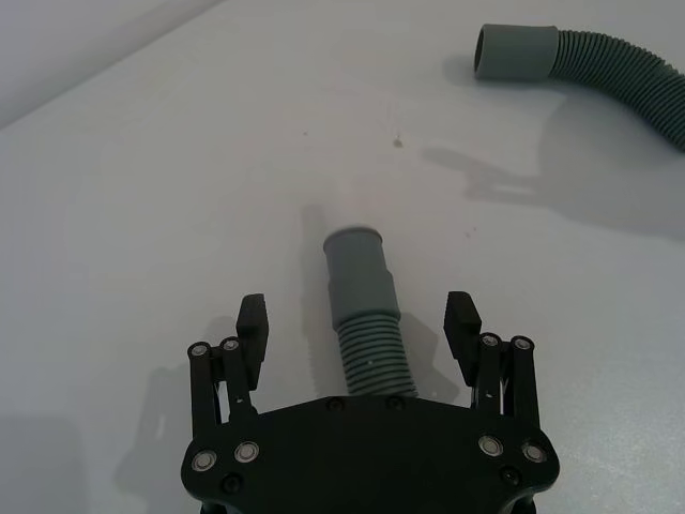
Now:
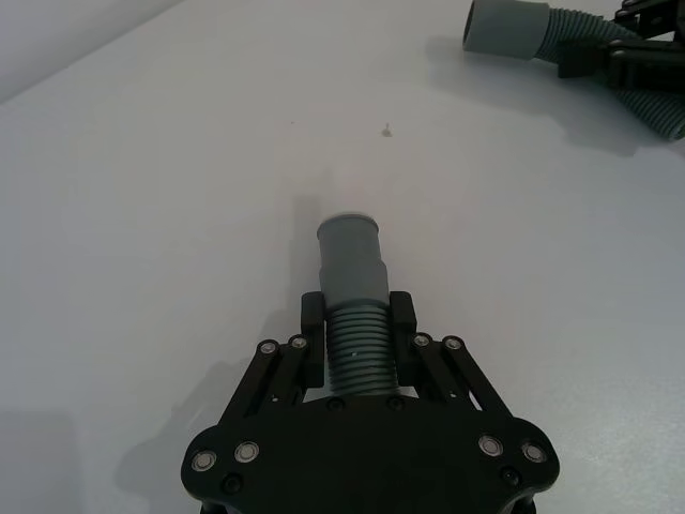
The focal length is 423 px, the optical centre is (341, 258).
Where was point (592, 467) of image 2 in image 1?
[604, 473]
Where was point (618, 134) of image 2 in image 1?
[626, 143]
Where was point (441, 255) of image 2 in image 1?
[452, 264]
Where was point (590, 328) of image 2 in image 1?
[600, 335]
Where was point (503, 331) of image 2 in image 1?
hidden
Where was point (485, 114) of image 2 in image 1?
[494, 124]
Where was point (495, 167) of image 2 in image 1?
[504, 177]
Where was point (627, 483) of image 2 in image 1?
[640, 490]
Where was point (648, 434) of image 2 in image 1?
[660, 441]
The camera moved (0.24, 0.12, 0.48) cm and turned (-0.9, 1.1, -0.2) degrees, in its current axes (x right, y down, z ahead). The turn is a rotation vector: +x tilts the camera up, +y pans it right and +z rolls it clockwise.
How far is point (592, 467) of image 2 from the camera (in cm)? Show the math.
In image 1: (604, 473)
Lens distortion: small
With the camera's turn undone = (604, 473) rotated by (0.9, -1.1, 0.2) degrees = (590, 463)
Parallax in y = 463 − 467 = -4 px, too small to triangulate
Depth by eye ≈ 14.5 cm
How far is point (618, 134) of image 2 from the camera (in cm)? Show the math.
In image 1: (626, 143)
Lens distortion: small
With the camera's turn undone = (626, 143) rotated by (0.9, -1.1, 0.2) degrees = (616, 138)
Parallax in y = 138 − 134 = 4 px, too small to triangulate
Depth by eye ≈ 21.9 cm
